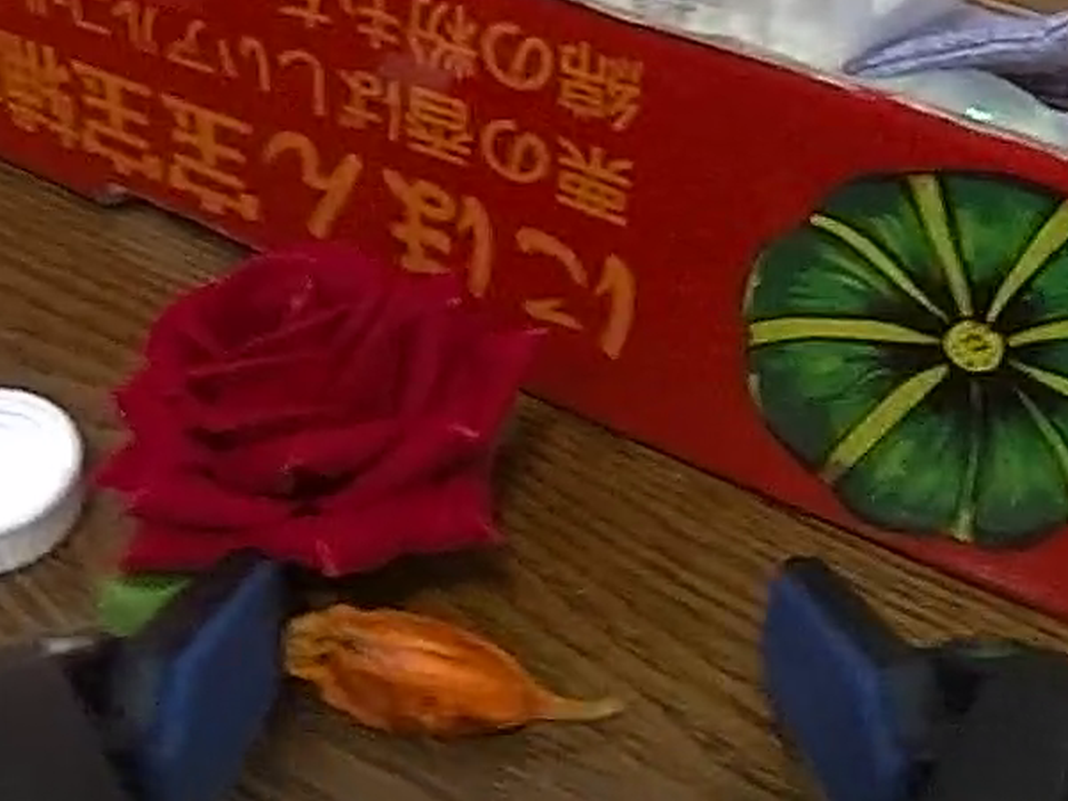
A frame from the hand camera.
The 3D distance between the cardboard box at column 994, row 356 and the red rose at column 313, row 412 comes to 86 millimeters.
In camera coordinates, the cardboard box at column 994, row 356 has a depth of 159 millimeters.
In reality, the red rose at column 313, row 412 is 51 millimeters wide.
